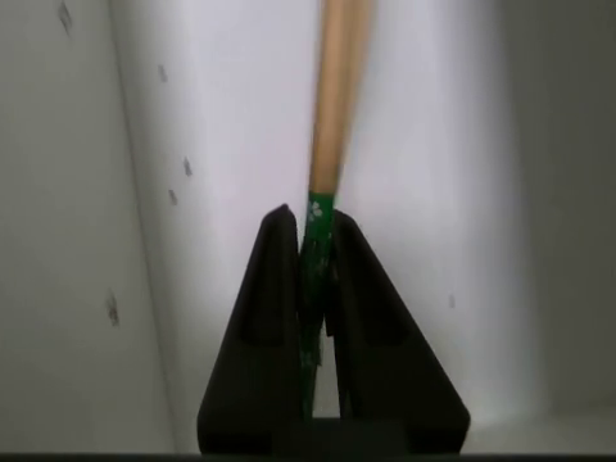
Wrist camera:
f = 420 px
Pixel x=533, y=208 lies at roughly 223 millimeters from the camera.
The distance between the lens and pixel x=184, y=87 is 208 millimeters.
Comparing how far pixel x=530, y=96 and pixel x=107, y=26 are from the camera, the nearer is pixel x=107, y=26.
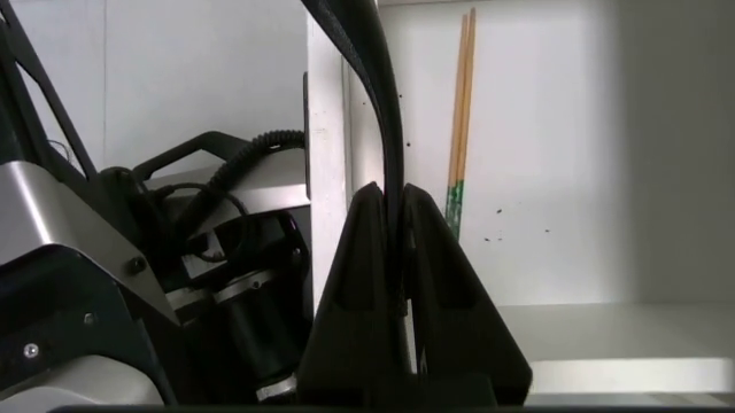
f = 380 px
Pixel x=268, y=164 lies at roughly 528 millimeters from the camera.
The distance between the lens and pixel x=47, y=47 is 853 millimeters.
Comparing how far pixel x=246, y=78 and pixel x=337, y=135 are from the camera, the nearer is pixel x=337, y=135.
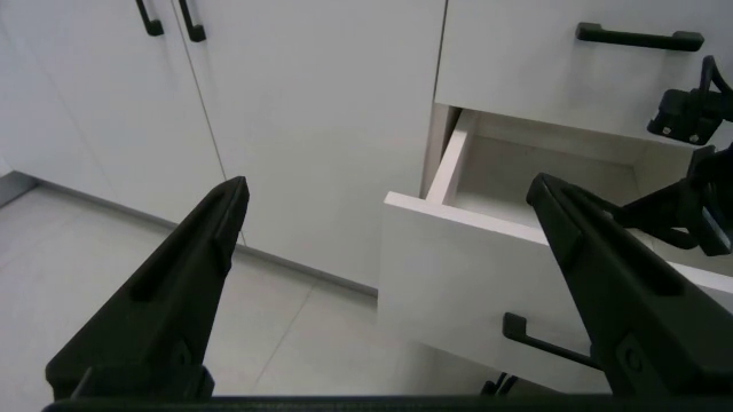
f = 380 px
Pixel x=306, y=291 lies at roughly 871 millimeters from the camera.
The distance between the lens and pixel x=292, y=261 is 806 millimeters.
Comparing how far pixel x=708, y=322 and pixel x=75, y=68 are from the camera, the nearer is pixel x=708, y=322.
